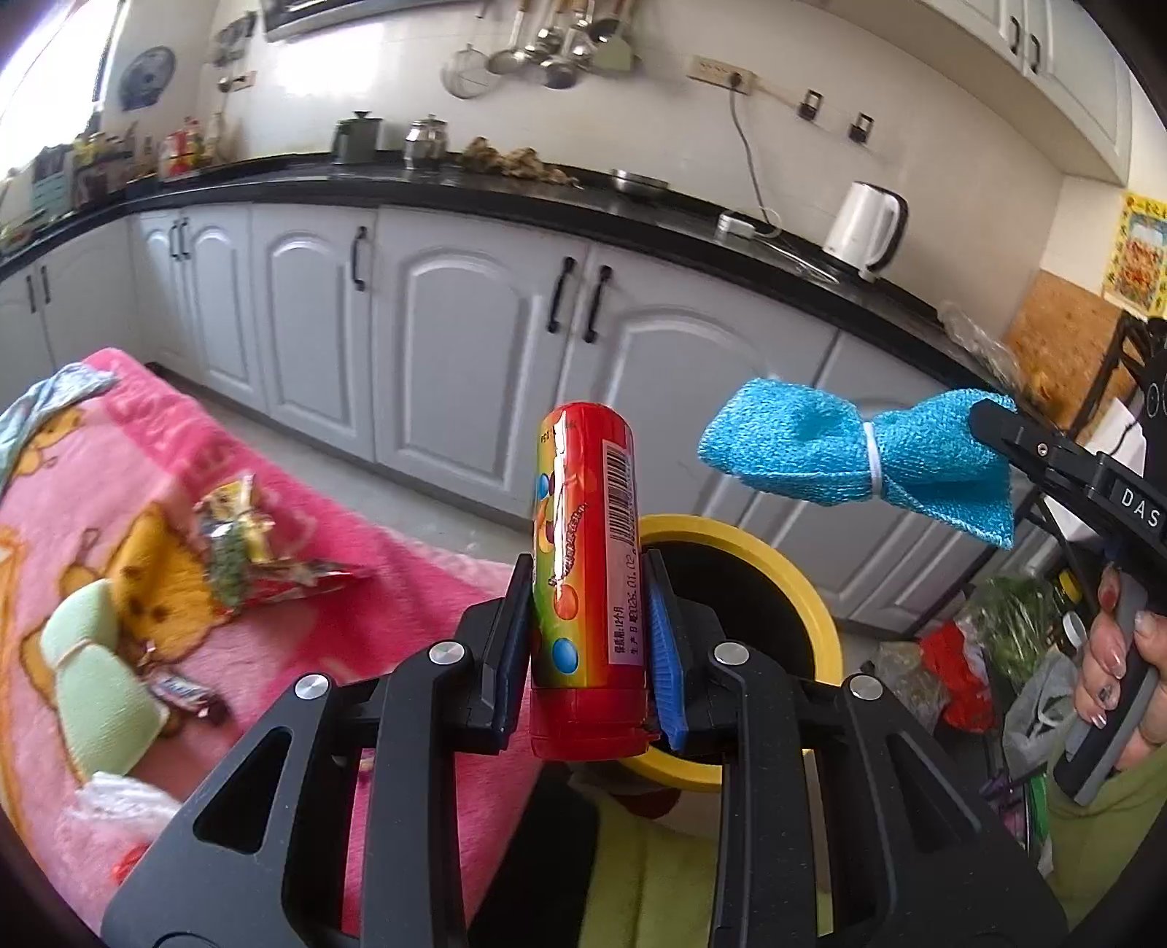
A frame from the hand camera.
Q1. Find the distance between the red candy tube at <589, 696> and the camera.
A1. About 8.6 cm

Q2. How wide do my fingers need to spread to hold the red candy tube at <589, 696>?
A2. About 2.4 cm

